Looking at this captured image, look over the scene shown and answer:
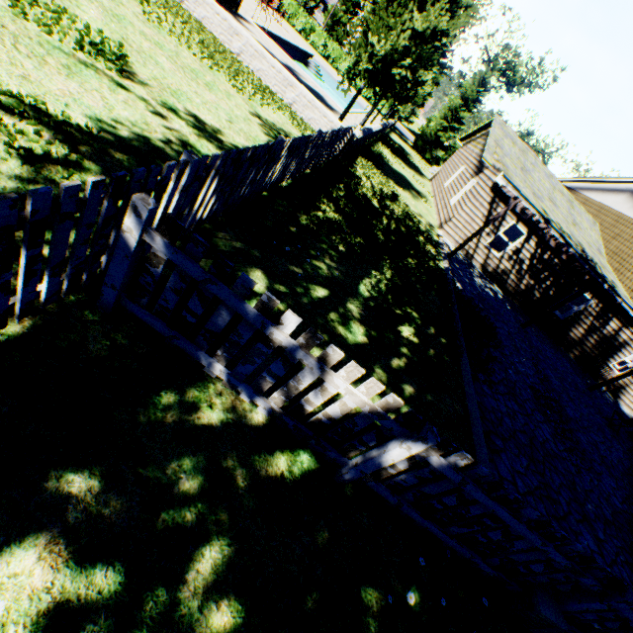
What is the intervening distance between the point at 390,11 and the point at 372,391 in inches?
543

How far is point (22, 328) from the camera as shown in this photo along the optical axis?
2473 mm

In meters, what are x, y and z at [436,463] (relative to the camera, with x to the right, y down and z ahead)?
(1.10, 1.35, 2.91)

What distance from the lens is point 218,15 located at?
11250mm

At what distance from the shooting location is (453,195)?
18141 mm

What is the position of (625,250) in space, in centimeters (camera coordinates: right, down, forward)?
(1834, -390, 1878)

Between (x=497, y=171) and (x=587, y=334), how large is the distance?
32.7ft

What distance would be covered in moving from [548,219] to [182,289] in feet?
56.5

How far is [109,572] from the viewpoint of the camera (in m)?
1.98

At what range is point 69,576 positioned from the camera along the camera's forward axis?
6.14ft

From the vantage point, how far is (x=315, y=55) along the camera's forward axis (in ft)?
106

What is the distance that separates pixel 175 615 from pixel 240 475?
0.96m

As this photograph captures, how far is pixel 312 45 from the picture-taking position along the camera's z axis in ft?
122

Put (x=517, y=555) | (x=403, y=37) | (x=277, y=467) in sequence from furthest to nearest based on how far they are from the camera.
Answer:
(x=403, y=37) → (x=517, y=555) → (x=277, y=467)

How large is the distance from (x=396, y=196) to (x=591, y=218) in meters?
17.2

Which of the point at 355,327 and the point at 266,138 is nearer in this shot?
the point at 355,327

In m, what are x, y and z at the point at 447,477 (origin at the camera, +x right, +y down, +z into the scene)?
(1.26, 1.55, 3.05)

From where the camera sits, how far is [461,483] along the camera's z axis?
2.96m

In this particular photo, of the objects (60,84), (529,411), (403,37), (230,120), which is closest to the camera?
(60,84)

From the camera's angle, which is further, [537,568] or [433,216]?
[433,216]

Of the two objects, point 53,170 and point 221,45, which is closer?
point 53,170

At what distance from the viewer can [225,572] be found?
234cm

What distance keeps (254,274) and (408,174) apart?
20.8 metres
